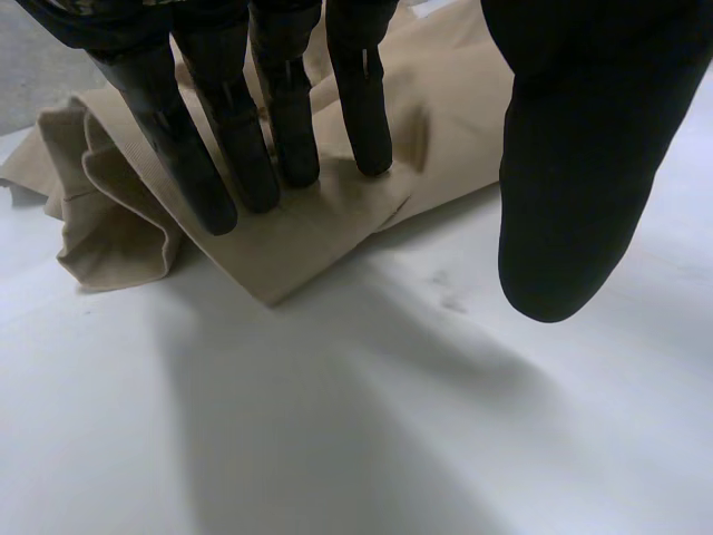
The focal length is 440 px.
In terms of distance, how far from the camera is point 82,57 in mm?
604

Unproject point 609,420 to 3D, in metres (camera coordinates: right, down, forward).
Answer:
(0.106, 0.063, 0.183)

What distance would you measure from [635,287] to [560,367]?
0.217 feet

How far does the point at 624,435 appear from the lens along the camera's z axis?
0.586ft

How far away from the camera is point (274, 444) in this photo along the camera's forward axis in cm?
19.1

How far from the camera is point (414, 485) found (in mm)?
175

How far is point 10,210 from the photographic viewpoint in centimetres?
34.0

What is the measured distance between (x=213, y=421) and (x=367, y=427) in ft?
0.23

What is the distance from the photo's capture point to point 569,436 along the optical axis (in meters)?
0.18

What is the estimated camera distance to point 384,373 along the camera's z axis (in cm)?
20.9

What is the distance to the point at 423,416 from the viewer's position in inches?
7.59

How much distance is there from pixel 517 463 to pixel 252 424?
0.377ft

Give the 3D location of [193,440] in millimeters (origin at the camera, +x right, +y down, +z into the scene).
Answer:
(-74, 76, 196)

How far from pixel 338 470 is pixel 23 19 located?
69.2 centimetres

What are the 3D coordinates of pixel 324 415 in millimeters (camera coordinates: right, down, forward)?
(-15, 65, 198)

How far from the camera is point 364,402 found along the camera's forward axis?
0.656 ft

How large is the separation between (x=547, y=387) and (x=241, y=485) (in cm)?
13.9
